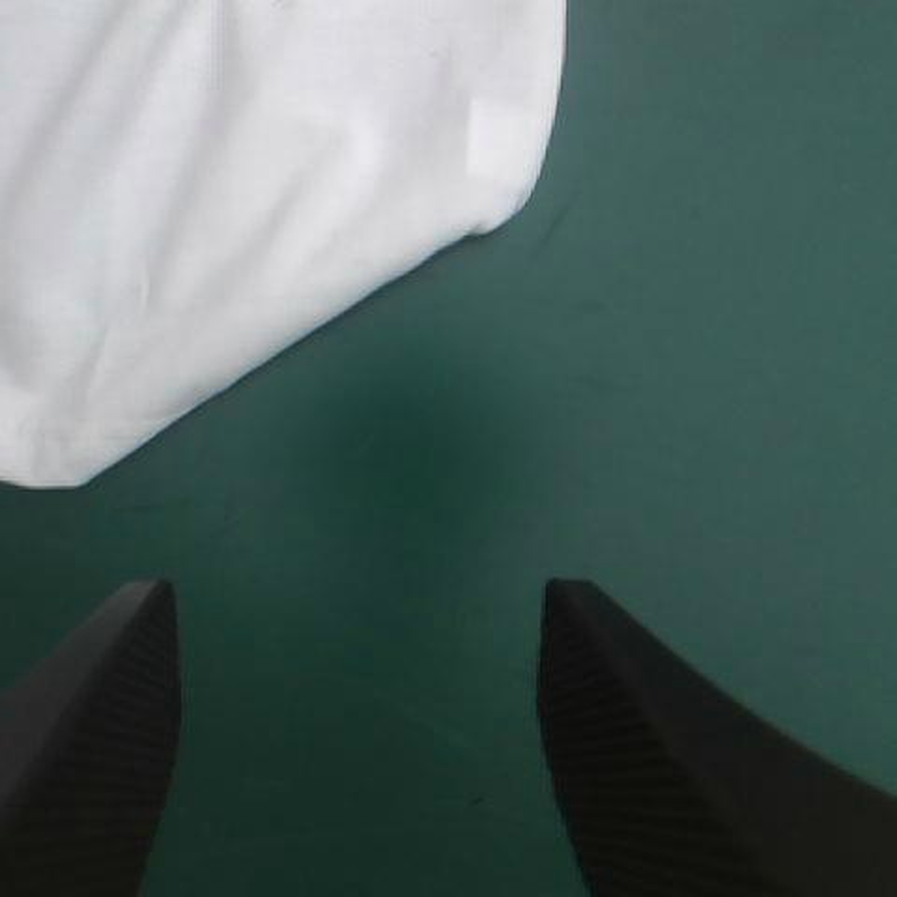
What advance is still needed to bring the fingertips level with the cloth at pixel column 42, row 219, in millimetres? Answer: 161 millimetres
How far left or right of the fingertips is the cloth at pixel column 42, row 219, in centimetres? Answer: left: 9 centimetres
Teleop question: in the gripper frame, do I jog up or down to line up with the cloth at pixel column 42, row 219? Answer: up
